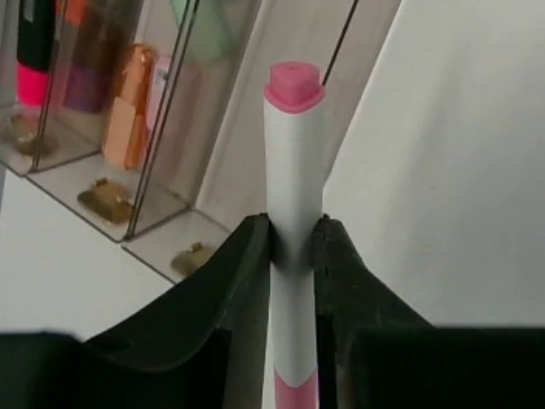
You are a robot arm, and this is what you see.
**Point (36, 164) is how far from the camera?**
The depth is 15.2 in.

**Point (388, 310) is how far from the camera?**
The depth is 3.4 in.

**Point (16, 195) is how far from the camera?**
The depth is 19.6 in.

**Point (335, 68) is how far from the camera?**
The depth is 12.7 in.

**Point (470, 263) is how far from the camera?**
The depth is 12.6 in.

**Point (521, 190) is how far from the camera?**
The depth is 11.6 in.

